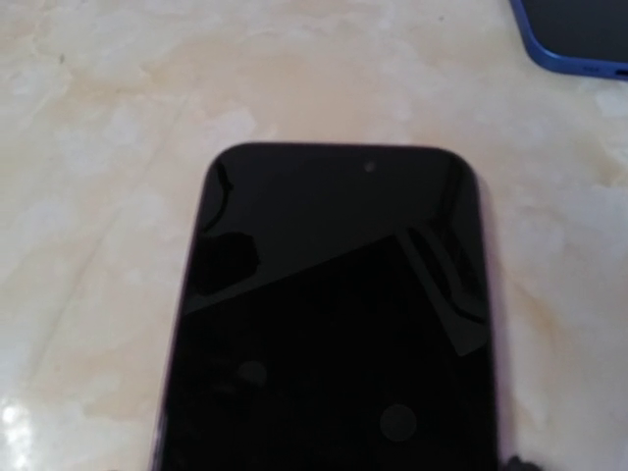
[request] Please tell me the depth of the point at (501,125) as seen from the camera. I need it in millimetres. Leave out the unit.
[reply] 149
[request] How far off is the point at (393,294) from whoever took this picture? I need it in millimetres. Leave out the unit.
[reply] 109
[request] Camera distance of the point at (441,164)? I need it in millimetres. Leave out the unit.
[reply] 127
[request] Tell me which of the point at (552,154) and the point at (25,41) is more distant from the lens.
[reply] point at (25,41)
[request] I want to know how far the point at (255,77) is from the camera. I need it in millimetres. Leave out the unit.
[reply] 163
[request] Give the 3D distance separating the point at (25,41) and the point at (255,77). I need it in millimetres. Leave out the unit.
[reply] 105
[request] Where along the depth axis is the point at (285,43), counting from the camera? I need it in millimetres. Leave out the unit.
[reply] 171
